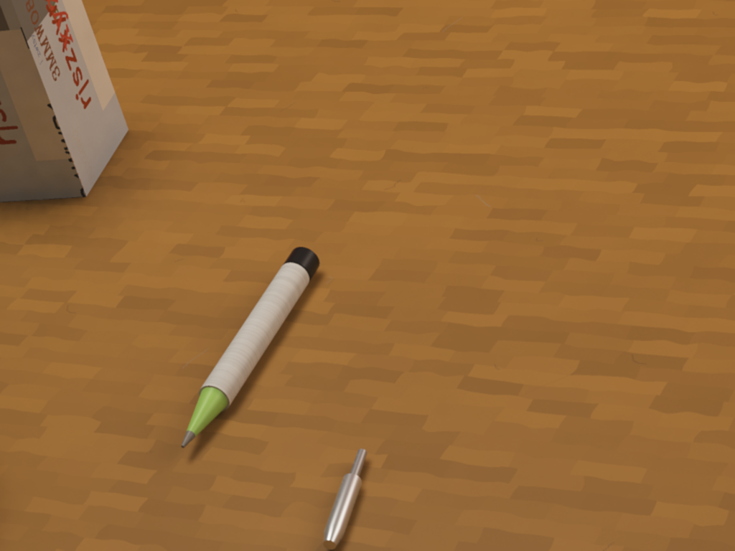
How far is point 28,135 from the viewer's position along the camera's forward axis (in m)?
1.129

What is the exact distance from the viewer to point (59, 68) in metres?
1.123

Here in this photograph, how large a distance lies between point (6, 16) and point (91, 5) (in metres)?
0.249

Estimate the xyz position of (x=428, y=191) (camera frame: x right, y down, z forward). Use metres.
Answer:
(0.029, -0.040, 1.067)

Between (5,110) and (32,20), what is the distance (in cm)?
5.2

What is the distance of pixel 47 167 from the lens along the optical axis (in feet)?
3.737

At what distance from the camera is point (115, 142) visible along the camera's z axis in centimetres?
117.8

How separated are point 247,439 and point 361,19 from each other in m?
0.362

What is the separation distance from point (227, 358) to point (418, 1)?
1.101 ft

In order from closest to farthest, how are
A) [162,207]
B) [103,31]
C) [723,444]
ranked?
[723,444], [162,207], [103,31]

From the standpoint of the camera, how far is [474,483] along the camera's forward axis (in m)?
0.881

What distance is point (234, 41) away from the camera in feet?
4.092

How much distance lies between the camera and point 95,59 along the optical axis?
116.0 centimetres

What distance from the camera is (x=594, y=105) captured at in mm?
1094

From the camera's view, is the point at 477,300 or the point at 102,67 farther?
the point at 102,67

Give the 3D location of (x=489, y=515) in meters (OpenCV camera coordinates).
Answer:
(0.047, 0.093, 0.862)

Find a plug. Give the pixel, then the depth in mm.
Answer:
(344,503), 879 mm

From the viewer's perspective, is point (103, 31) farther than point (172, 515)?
Yes
